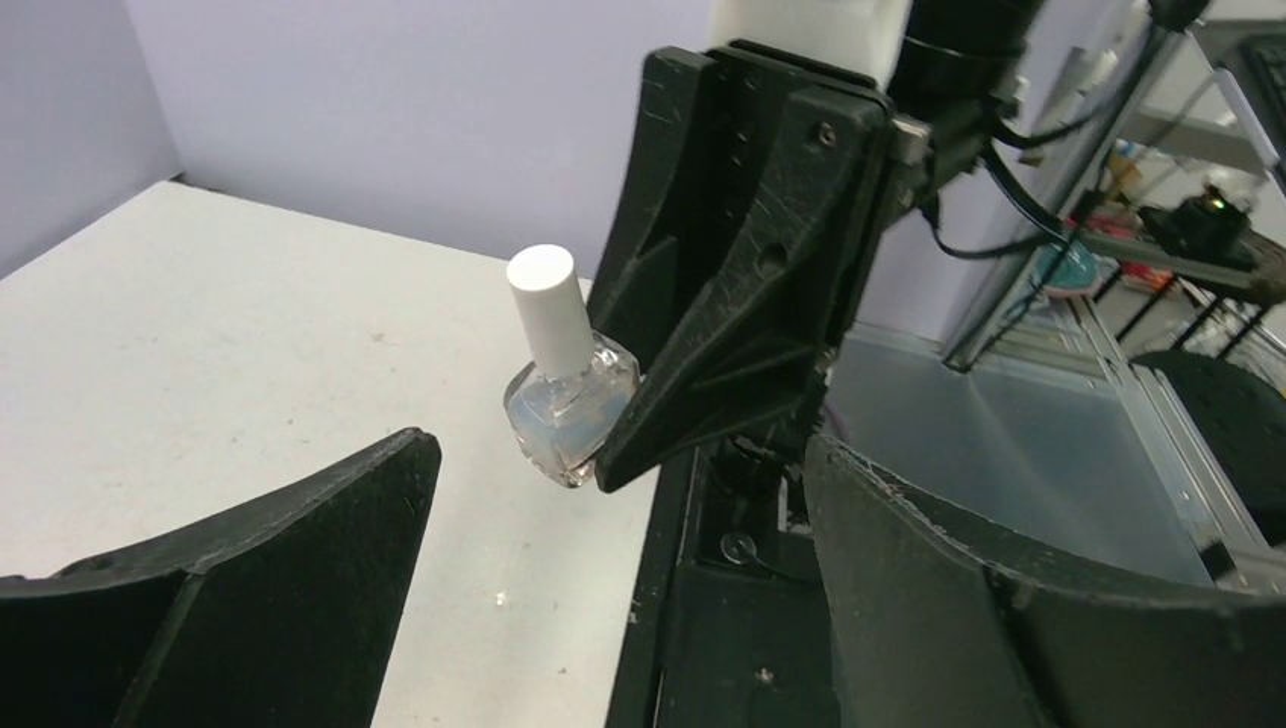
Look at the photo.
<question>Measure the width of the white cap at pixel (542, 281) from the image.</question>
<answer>0.014 metres</answer>
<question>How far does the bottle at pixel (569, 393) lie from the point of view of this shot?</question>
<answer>0.169 metres</answer>
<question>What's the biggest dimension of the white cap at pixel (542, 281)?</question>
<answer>0.033 metres</answer>
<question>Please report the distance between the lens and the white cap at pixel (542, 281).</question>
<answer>0.145 metres</answer>
